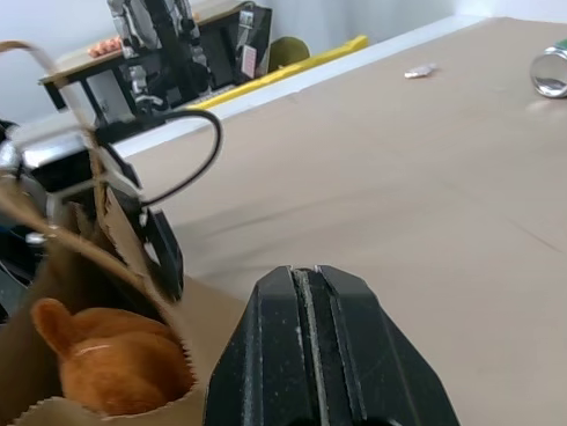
Q: For this image, determine the depth of the point at (316, 345).
A: Approx. 6.7 centimeters.
Q: What's the camera's distance to the plush toy at (116, 354)?
A: Approx. 21.6 centimeters.
Q: Order the point at (417, 144) and the point at (332, 387) by distance to the camera: which is closest?
A: The point at (332, 387).
Q: Is the point at (375, 346) or is the point at (130, 374) the farther one from the camera?
A: The point at (130, 374).
Q: The point at (316, 345) and the point at (130, 374): distance?
A: Approx. 17.3 centimeters.
Q: At what distance from the camera does the point at (451, 190) appear?
A: Approx. 39.8 centimeters.
